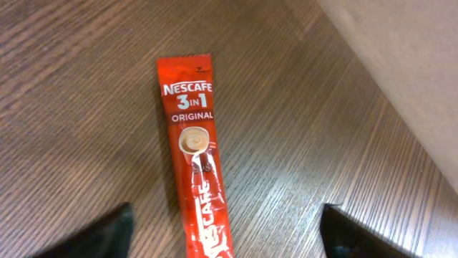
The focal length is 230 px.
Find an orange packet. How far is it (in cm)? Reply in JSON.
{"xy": [184, 72], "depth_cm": 14.2}
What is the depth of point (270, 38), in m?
0.186
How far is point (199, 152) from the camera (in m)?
0.139
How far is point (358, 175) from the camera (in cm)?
21.8
